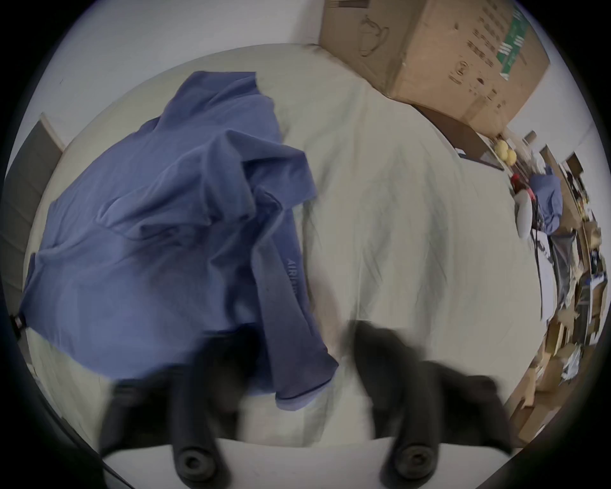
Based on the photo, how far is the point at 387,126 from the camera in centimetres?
17.4

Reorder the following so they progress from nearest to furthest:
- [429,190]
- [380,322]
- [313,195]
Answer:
1. [380,322]
2. [313,195]
3. [429,190]

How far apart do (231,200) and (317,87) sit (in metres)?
0.213

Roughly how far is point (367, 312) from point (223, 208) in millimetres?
115

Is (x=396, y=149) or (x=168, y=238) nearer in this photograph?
(x=168, y=238)

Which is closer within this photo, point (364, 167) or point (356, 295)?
point (356, 295)

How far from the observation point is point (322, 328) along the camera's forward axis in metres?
0.102

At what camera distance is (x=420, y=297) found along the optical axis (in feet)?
0.366

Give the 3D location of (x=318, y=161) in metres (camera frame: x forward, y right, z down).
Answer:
(0.139, 0.011, -0.068)

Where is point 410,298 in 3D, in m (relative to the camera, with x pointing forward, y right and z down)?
(0.111, 0.074, 0.038)

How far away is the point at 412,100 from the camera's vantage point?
0.219m

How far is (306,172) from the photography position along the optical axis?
0.417 ft

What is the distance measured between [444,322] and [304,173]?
0.158 metres

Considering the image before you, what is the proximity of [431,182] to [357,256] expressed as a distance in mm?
123

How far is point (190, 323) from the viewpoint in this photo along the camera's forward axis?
0.283 feet

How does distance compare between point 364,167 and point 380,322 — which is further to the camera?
point 364,167

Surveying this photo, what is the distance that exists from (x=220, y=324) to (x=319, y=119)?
0.654 ft

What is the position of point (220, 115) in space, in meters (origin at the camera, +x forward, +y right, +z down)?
(0.146, -0.090, -0.137)

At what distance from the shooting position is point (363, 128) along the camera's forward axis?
6.48 inches

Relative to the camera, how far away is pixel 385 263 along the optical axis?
0.116 meters

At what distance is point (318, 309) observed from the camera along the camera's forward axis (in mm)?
105

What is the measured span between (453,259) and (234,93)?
0.982 feet

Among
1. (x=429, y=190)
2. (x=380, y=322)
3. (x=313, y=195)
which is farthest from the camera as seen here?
(x=429, y=190)
